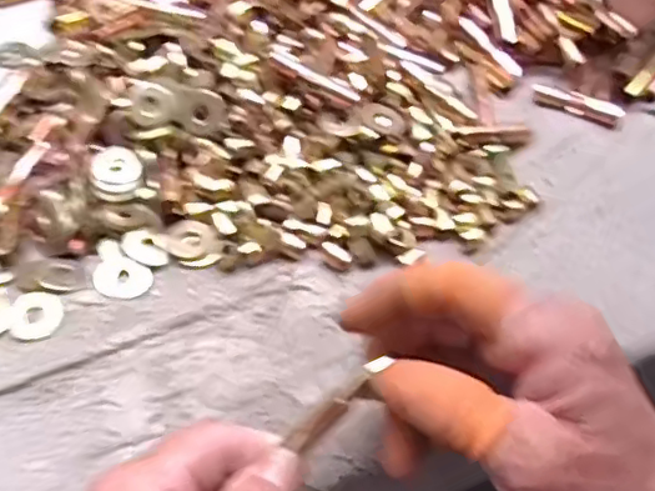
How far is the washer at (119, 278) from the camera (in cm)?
31.6
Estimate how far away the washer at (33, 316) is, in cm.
30.1
